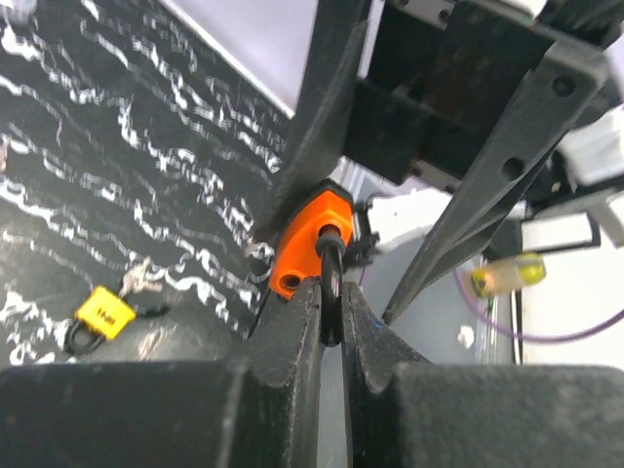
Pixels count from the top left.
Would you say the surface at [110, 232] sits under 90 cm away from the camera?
Yes

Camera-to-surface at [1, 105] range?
~47.6 cm

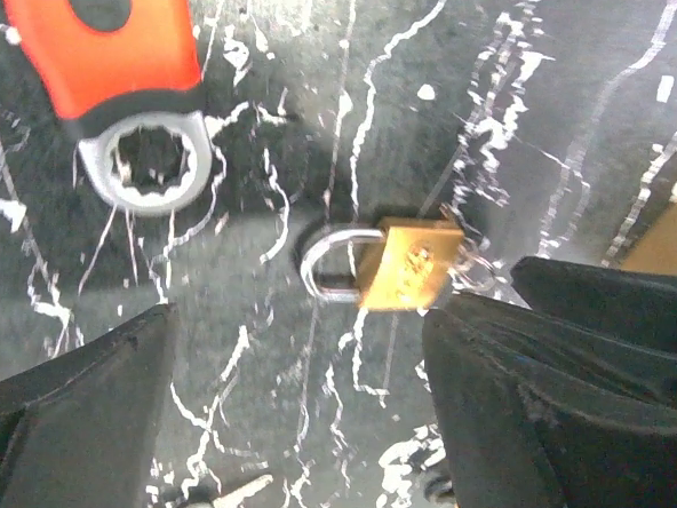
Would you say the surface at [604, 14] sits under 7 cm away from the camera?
No

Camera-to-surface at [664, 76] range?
~18.7 cm

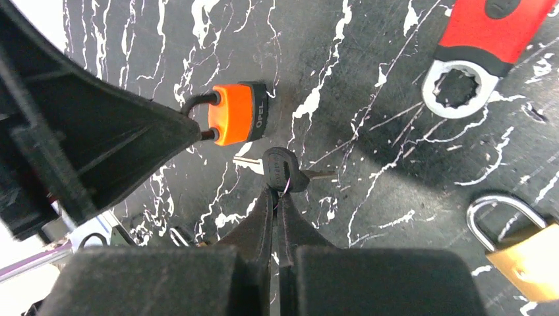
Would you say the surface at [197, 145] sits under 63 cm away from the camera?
Yes

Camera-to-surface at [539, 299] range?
~14.5 cm

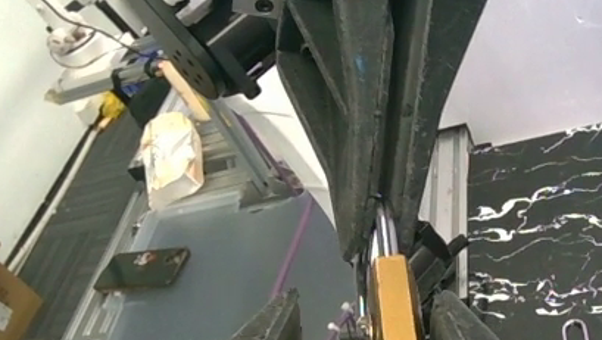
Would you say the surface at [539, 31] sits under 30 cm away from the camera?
No

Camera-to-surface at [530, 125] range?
~81.9 cm

